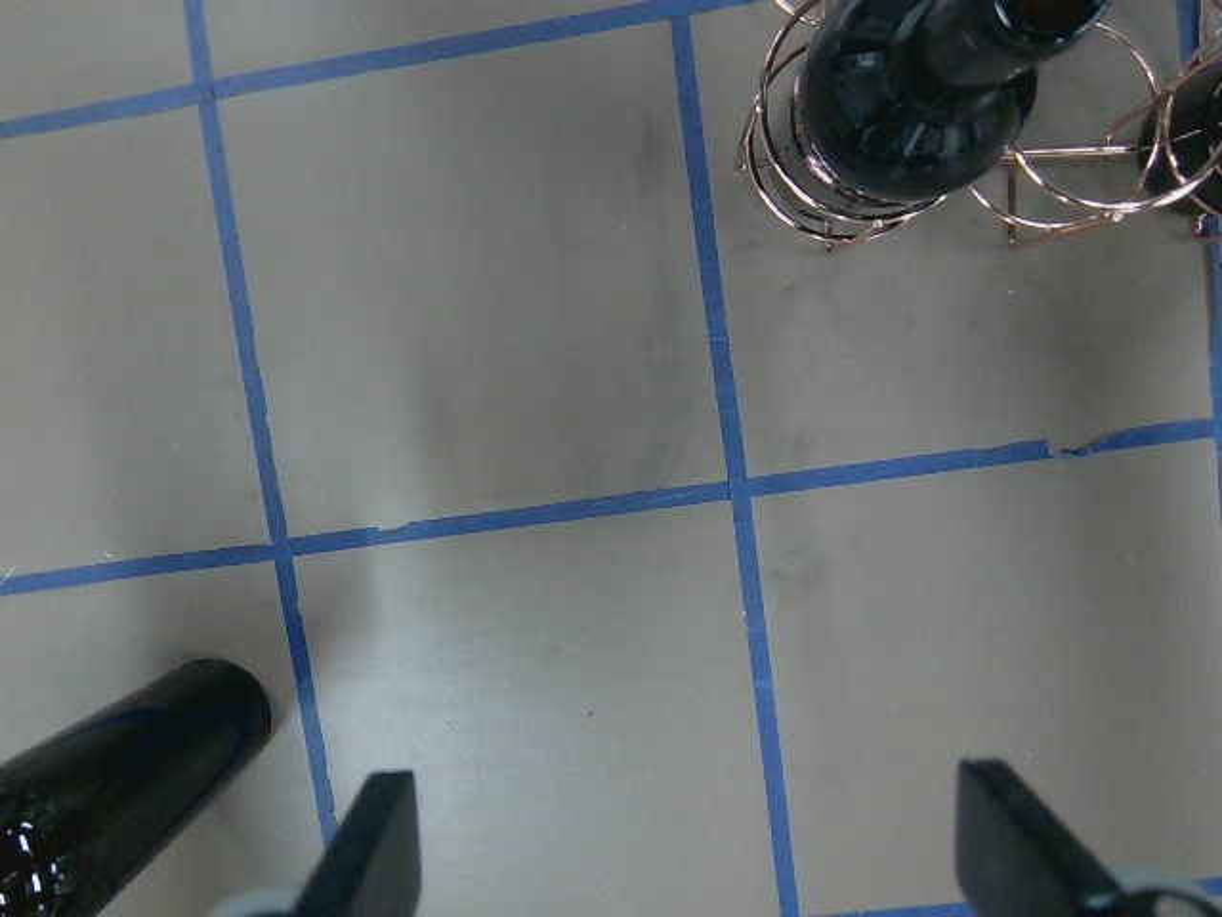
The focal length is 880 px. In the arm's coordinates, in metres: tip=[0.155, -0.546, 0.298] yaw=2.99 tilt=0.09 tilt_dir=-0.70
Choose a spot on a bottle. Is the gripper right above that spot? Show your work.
Bottle: pixel (104, 793)
Spot straight below the gripper: (685, 544)
Gap right in the picture ≈ -0.232 m
Gap up in the picture ≈ -0.079 m
Picture right, in the arm's axes = (cos(yaw), sin(yaw)) = (cos(2.99), sin(2.99)) = (-0.989, 0.151)
Picture up, in the arm's axes = (-sin(yaw), cos(yaw)) = (-0.151, -0.989)
Move = gap right * picture right + gap up * picture up = -0.232 * (-0.989, 0.151) + (-0.079) * (-0.151, -0.989) = (0.241, 0.043) m
Goal = tip + move = (0.155, -0.546) + (0.241, 0.043) = (0.396, -0.503) m
Length of the move = sqrt(0.241^2 + 0.043^2) = 0.245 m
Lined up (within 0.02 m)? 0.245 >= 0.02, so no
